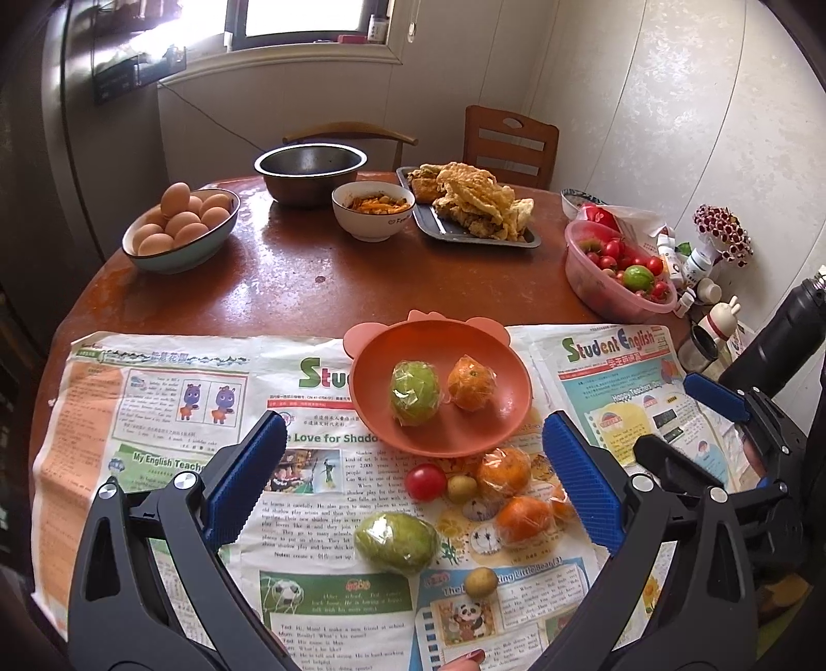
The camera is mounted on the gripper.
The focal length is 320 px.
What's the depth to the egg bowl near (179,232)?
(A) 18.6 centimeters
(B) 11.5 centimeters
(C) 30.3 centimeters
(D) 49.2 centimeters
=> C
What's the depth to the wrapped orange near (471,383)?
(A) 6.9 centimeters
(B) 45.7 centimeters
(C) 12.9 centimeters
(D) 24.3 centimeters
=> D
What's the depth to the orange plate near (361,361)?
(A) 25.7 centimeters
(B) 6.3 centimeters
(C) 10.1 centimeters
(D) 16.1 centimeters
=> A
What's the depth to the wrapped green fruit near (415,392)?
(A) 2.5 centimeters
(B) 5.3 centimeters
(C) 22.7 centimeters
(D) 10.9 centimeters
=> C
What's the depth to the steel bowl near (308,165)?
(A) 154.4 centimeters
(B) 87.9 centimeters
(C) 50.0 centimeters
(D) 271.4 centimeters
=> C
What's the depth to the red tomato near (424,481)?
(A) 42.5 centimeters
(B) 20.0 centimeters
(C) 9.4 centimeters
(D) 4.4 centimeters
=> B
